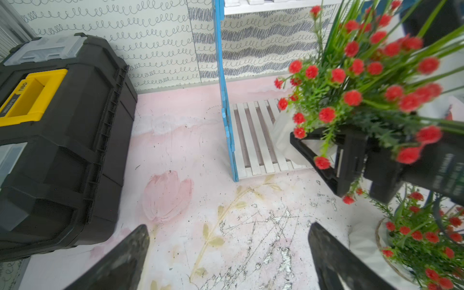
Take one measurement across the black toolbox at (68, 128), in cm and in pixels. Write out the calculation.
Actual size ≈ 38.5 cm
Edges: (68, 38), (68, 247)
Size in pixels = 247 - 38 = 209 px
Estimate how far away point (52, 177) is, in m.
0.21
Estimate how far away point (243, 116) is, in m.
0.44
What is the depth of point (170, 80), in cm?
54.8
